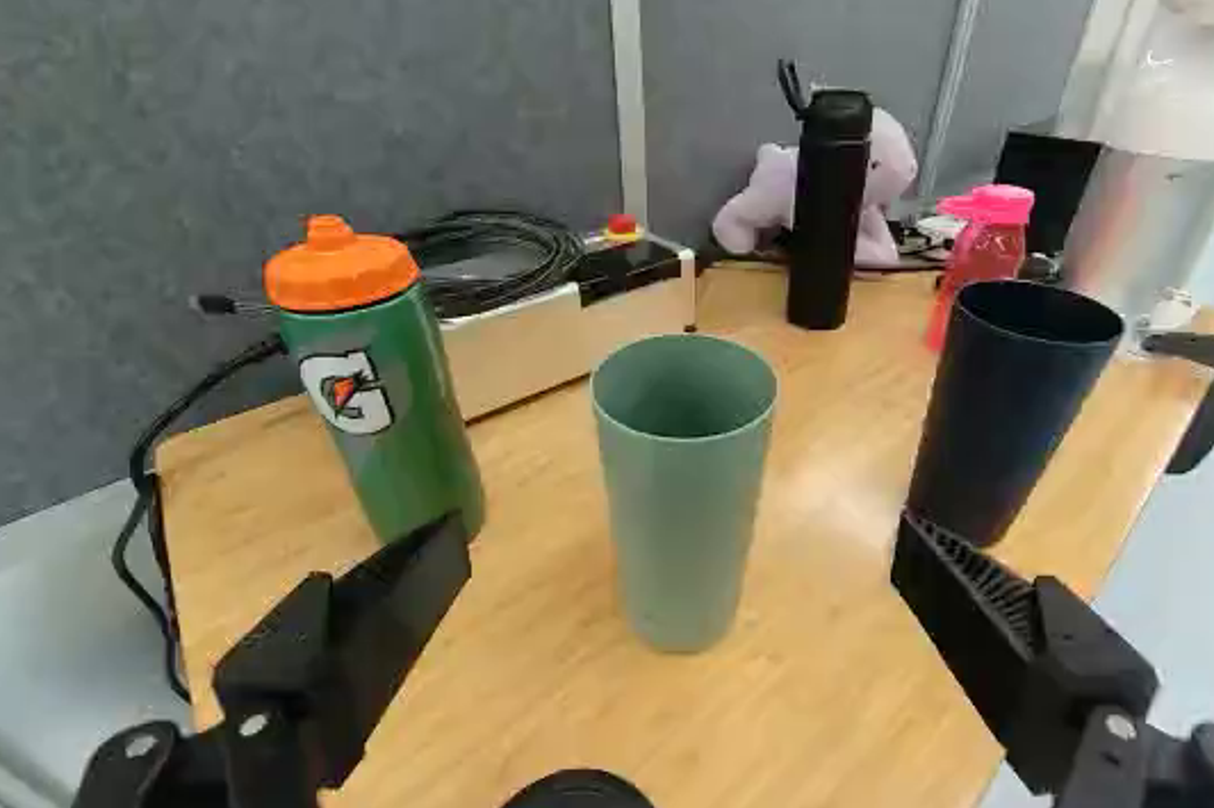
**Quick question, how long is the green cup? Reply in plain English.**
It's 0.175 m long.

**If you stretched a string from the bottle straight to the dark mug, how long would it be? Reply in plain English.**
0.338 m or so.

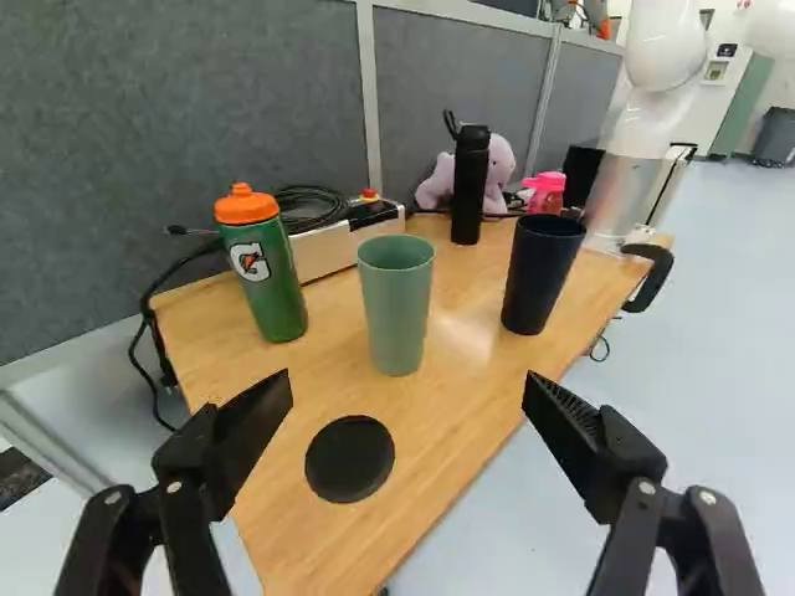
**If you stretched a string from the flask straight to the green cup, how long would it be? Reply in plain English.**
0.445 m or so.

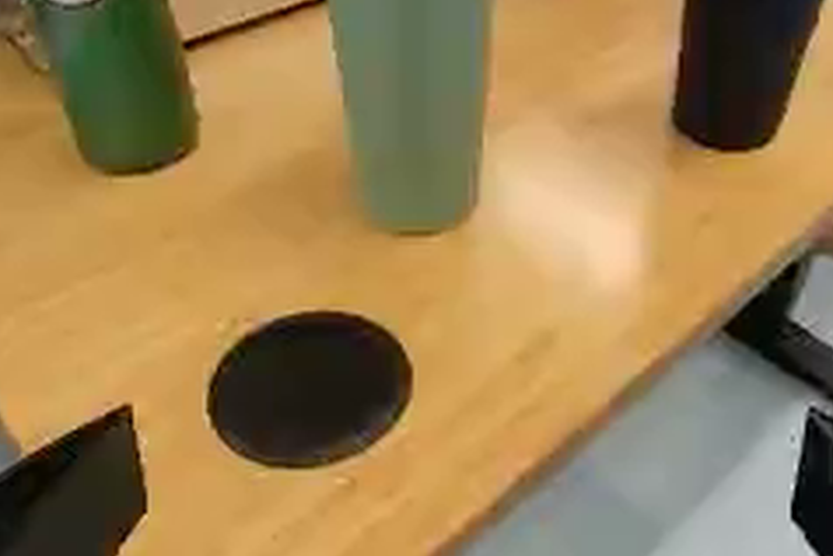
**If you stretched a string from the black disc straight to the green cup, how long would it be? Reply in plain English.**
0.163 m or so.

